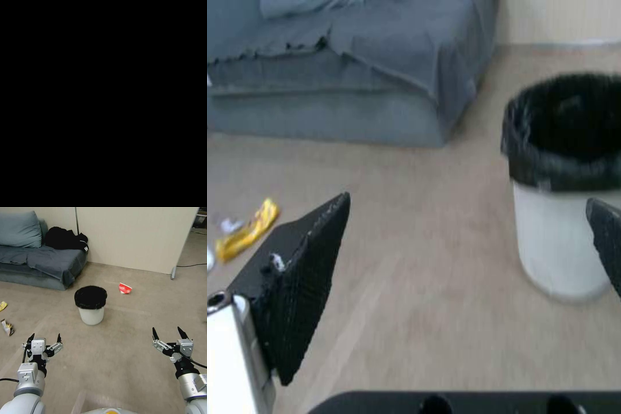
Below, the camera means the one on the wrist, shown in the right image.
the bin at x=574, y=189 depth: 379 millimetres.
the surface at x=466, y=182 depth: 831 millimetres.
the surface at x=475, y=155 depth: 906 millimetres.
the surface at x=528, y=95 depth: 531 millimetres.
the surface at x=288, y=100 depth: 1183 millimetres.
